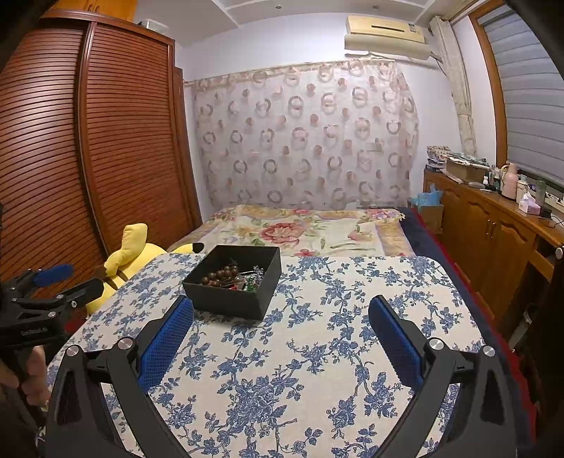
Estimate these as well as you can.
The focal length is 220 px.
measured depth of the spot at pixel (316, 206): 223.8 centimetres
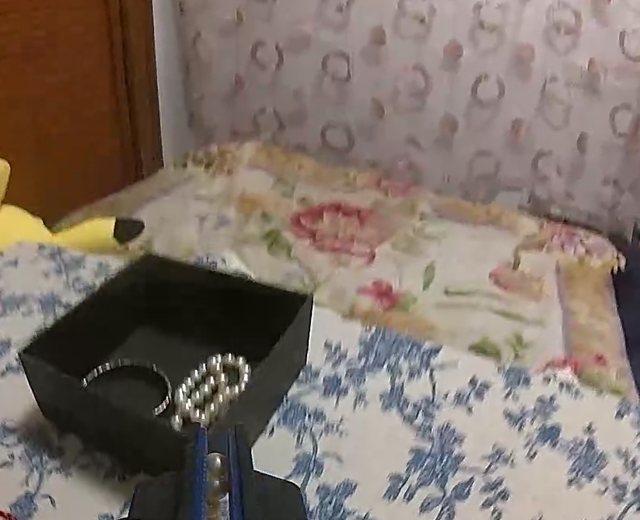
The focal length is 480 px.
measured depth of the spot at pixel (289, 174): 141.0 centimetres
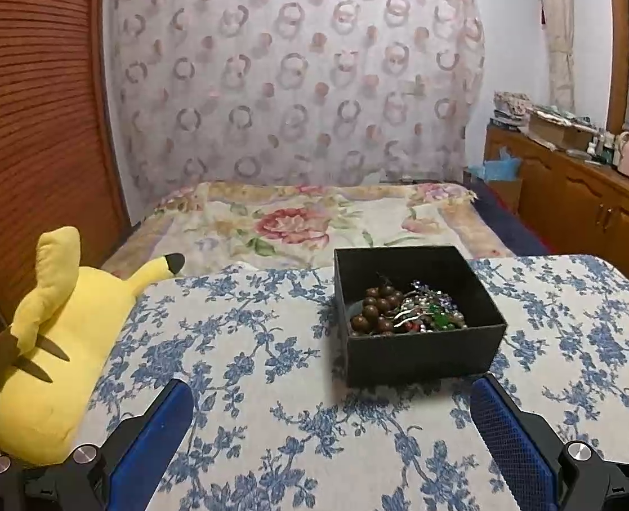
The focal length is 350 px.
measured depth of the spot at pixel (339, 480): 19.3 centimetres
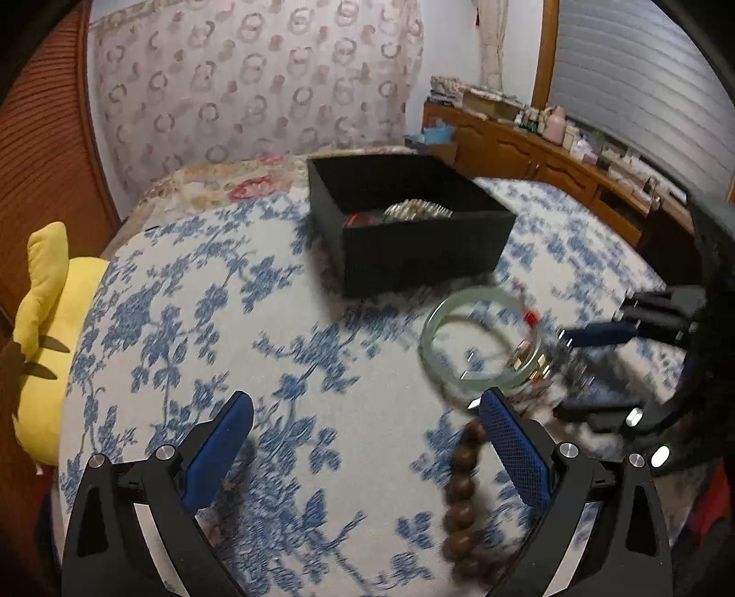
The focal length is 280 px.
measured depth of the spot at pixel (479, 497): 10.5 centimetres
